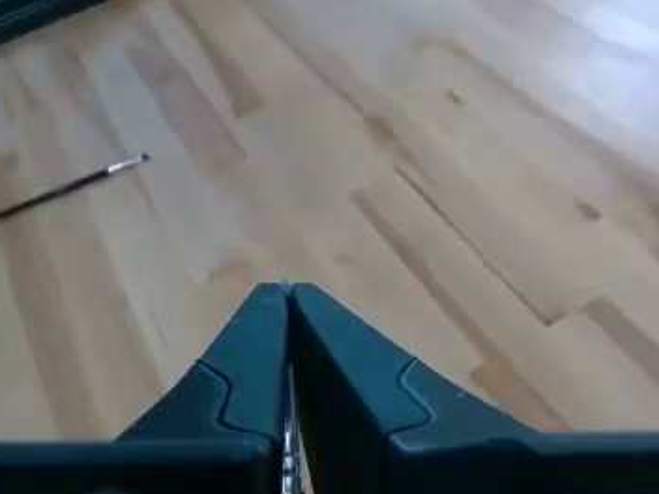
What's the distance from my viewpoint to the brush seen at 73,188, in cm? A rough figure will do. ~49 centimetres
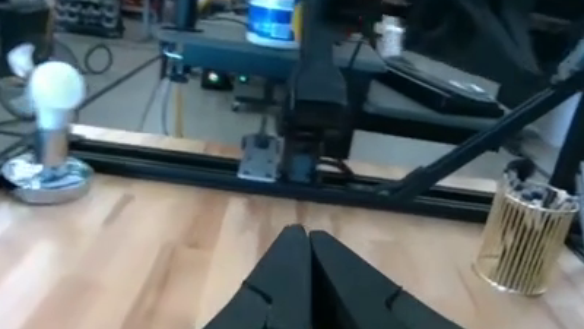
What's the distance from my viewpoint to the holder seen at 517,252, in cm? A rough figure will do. ~51 centimetres
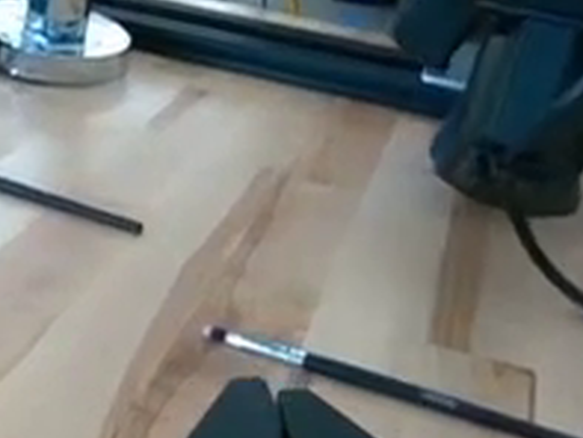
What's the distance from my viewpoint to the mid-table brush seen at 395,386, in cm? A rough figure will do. ~35 centimetres
